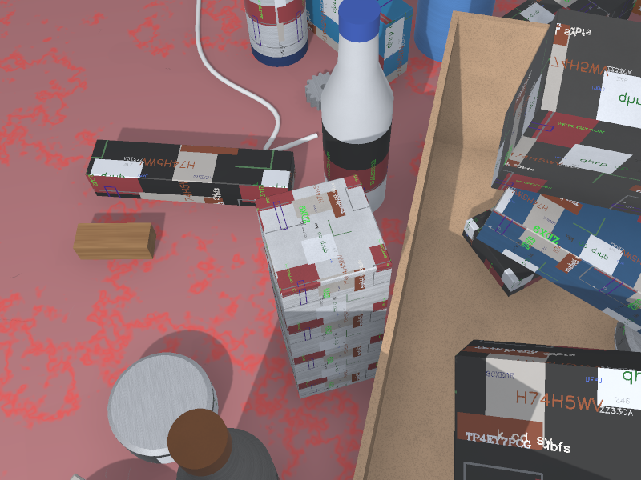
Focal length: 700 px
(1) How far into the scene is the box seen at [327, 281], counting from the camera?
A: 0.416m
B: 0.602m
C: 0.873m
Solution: A
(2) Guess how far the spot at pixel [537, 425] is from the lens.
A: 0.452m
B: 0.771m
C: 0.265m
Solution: A
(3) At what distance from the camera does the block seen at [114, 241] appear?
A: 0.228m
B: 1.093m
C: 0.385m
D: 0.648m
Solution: D
